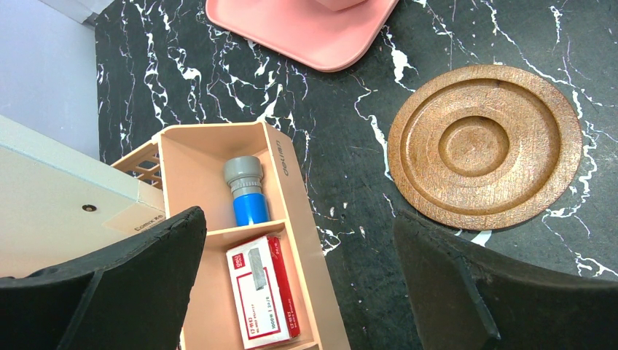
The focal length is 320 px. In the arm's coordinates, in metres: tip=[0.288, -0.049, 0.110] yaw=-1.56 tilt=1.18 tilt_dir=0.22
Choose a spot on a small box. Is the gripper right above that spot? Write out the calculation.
Small box: at (260, 284)
Where the gripper would land: (360, 231)
Error right in the picture ≈ -0.059 m
Error up in the picture ≈ -0.036 m
Picture right, in the arm's axes = (cos(yaw), sin(yaw)) = (cos(-1.56), sin(-1.56)) = (0.011, -1.000)
Picture up, in the arm's axes = (-sin(yaw), cos(yaw)) = (1.000, 0.011)
Move = error right × picture right + error up × picture up = -0.059 × (0.011, -1.000) + (-0.036) × (1.000, 0.011) = (-0.037, 0.059) m
Goal = tip + move = (0.288, -0.049) + (-0.037, 0.059) = (0.251, 0.010) m
Distance to move = √((-0.037)² + 0.059²) = 0.070 m
Lined up (within 0.02 m)? 0.070 ≥ 0.02, so no
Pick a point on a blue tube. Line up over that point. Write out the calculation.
Blue tube: at (250, 203)
Where the gripper would land: (360, 231)
Error right in the picture ≈ -0.082 m
Error up in the picture ≈ 0.024 m
Picture right, in the arm's axes = (cos(yaw), sin(yaw)) = (cos(-1.56), sin(-1.56)) = (0.011, -1.000)
Picture up, in the arm's axes = (-sin(yaw), cos(yaw)) = (1.000, 0.011)
Move = error right × picture right + error up × picture up = -0.082 × (0.011, -1.000) + 0.024 × (1.000, 0.011) = (0.023, 0.082) m
Goal = tip + move = (0.288, -0.049) + (0.023, 0.082) = (0.311, 0.033) m
Distance to move = √(0.023² + 0.082²) = 0.085 m
Lined up to begin with (within 0.02 m)? 0.085 ≥ 0.02, so no
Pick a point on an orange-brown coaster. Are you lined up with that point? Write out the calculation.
Orange-brown coaster: at (485, 135)
Where the gripper would land: (360, 231)
Error right in the picture ≈ 0.089 m
Error up in the picture ≈ 0.058 m
Picture right, in the arm's axes = (cos(yaw), sin(yaw)) = (cos(-1.56), sin(-1.56)) = (0.011, -1.000)
Picture up, in the arm's axes = (-sin(yaw), cos(yaw)) = (1.000, 0.011)
Move = error right × picture right + error up × picture up = 0.089 × (0.011, -1.000) + 0.058 × (1.000, 0.011) = (0.059, -0.088) m
Goal = tip + move = (0.288, -0.049) + (0.059, -0.088) = (0.347, -0.137) m
Distance to move = √(0.059² + (-0.088)²) = 0.106 m
Lined up (within 0.02 m)? 0.106 ≥ 0.02, so no
